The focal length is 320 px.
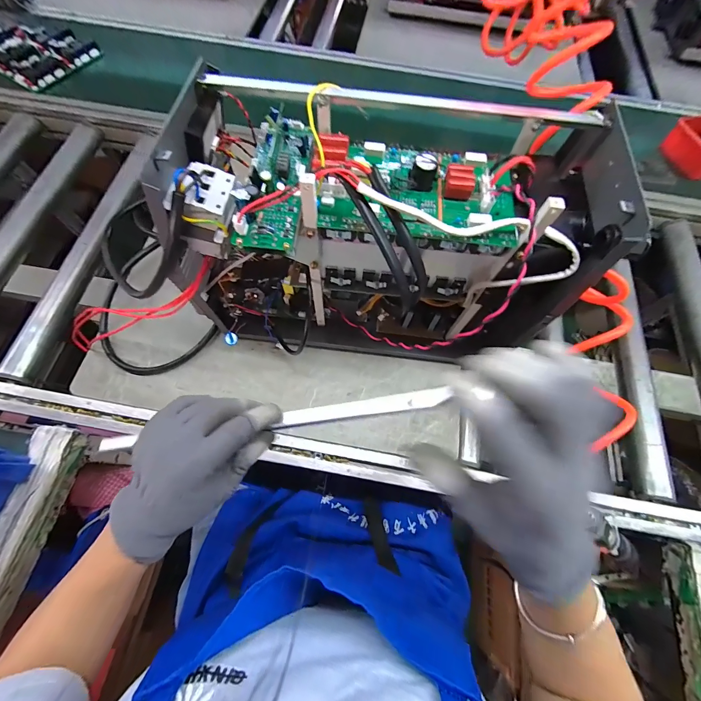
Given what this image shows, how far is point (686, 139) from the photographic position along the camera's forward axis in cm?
71.2

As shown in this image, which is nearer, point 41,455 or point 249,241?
point 249,241

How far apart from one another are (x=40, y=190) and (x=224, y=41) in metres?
0.61

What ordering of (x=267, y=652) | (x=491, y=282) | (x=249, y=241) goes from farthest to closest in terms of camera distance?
(x=491, y=282), (x=249, y=241), (x=267, y=652)

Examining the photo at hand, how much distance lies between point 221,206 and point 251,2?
3.742ft

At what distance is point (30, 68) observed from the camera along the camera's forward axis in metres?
0.74

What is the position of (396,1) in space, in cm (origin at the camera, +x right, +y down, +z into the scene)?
(13.0, -98.7, 91.2)

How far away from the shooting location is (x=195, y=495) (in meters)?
0.25

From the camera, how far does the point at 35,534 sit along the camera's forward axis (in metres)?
0.41

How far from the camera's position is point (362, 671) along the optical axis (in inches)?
8.33

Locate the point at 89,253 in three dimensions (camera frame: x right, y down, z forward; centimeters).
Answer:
(-49.9, -18.6, 61.5)

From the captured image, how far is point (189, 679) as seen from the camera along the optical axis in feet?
0.67

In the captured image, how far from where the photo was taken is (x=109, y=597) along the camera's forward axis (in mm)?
265

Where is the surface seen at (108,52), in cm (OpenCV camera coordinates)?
(-60.2, -74.2, 80.2)

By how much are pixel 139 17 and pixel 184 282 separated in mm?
1233

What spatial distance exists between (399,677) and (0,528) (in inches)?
19.92

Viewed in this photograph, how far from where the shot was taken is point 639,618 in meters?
0.62

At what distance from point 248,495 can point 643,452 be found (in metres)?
0.66

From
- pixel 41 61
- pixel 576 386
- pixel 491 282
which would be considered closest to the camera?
pixel 576 386

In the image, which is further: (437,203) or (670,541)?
(670,541)

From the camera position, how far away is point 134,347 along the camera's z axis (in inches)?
20.30

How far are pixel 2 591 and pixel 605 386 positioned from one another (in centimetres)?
112.5
